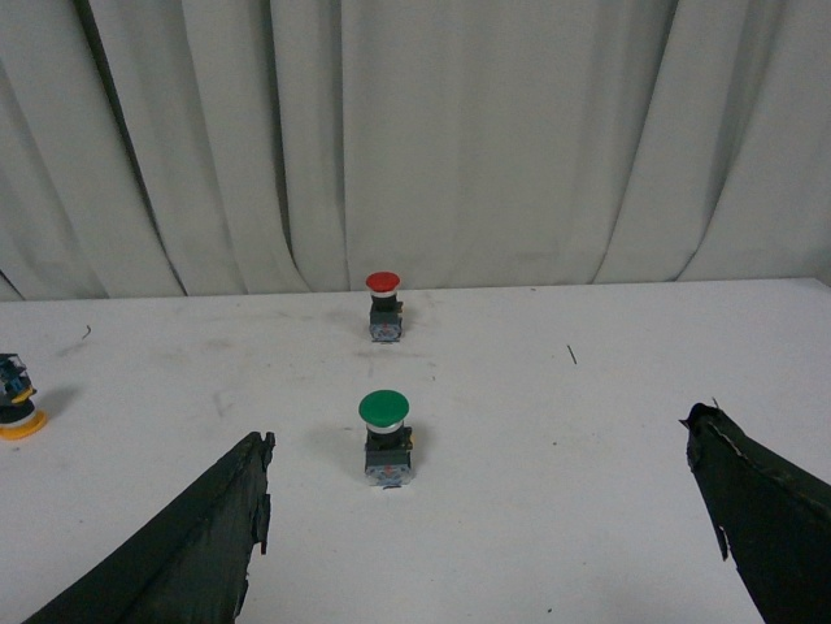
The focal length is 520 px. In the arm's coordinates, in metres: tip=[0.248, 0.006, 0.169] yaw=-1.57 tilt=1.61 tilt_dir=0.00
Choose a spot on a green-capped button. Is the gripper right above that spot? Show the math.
Green-capped button: at (382, 408)
Spot straight below the gripper: below the picture
Offset right in the picture ≈ -0.039 m
Offset up in the picture ≈ 0.235 m
Picture right, in the arm's axes = (cos(yaw), sin(yaw)) = (cos(-1.57), sin(-1.57)) = (0.001, -1.000)
Picture up, in the arm's axes = (-sin(yaw), cos(yaw)) = (1.000, 0.001)
Move = offset right × picture right + offset up × picture up = -0.039 × (0.001, -1.000) + 0.235 × (1.000, 0.001) = (0.235, 0.039) m
New position = tip + move = (0.248, 0.006) + (0.235, 0.039) = (0.483, 0.045) m
Length of the move = √(0.235² + 0.039²) = 0.238 m
Lined up (within 0.02 m)? 0.238 ≥ 0.02, so no
